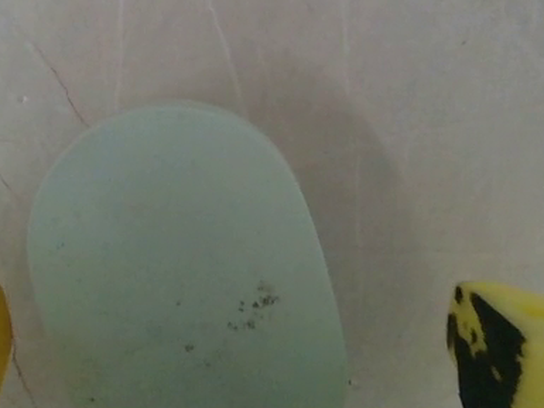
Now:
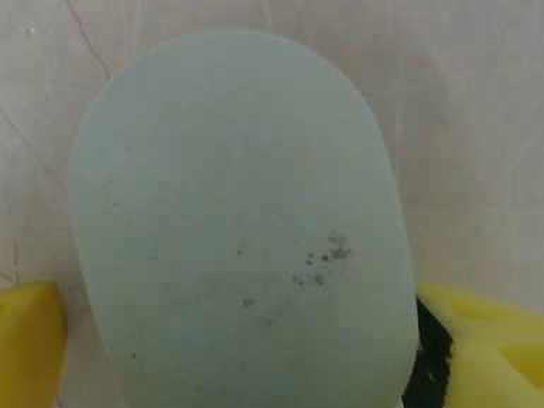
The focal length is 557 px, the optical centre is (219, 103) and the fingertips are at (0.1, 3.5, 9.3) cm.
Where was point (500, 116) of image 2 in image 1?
[450, 169]
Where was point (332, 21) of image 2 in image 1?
[294, 87]
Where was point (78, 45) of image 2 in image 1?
[65, 111]
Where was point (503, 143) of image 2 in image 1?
[453, 193]
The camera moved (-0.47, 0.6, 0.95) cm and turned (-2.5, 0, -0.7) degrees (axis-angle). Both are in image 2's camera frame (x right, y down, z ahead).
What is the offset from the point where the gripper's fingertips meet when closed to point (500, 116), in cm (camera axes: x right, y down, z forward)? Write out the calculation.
Same point in image 1: (450, 169)
Lens distortion: small
Corrected for the turn = (450, 169) rotated by (2.5, 0, 0.7) degrees = (448, 147)
Parallax in x = 448 - 500 = -52 px
Pixels from centre = 448 - 219 = 229 px
Depth = (focal length * move right - pixels from centre * move ahead) / parallax = (557 * (-0.47) - 229 * 0.95) / (-52) = (-261.79 - 217.55) / (-52) = -479.34 / (-52) = 9.2 cm
Right of the camera = (x - centre x) * depth / focal length = (500 - 219) * 9.2 / 557 = 4.6 cm
Down from the camera = (y - centre y) * depth / focal length = (116 - 103) * 9.2 / 557 = 0.2 cm
From the fingertips = (right, down, depth) - fingertips = (4.6, 0.2, 9.2) - (0.1, 3.5, 9.3) = (4.5, -3.3, -0.1) cm
Between the fingers? no
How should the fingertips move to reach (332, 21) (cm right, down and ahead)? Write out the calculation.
Same point in image 1: (294, 87)
Lens distortion: small
Corrected for the turn = (294, 87) rotated by (2.5, 0, 0.7) degrees = (295, 64)
Parallax in y = 64 - 21 = 43 px
Pixels from centre = 64 - 103 = -39 px
Depth = (focal length * move down - pixels from centre * move ahead) / parallax = (557 * 0.6 - (-39) * 0.95) / 43 = (334.2 - (-37.05)) / 43 = 371.25 / 43 = 8.6 cm
Right of the camera = (x - centre x) * depth / focal length = (332 - 219) * 8.6 / 557 = 1.7 cm
Down from the camera = (y - centre y) * depth / focal length = (21 - 103) * 8.6 / 557 = -1.3 cm
From the fingertips = (right, down, depth) - fingertips = (1.7, -1.3, 8.6) - (0.1, 3.5, 9.3) = (1.6, -4.8, -0.7) cm
Between the fingers? no
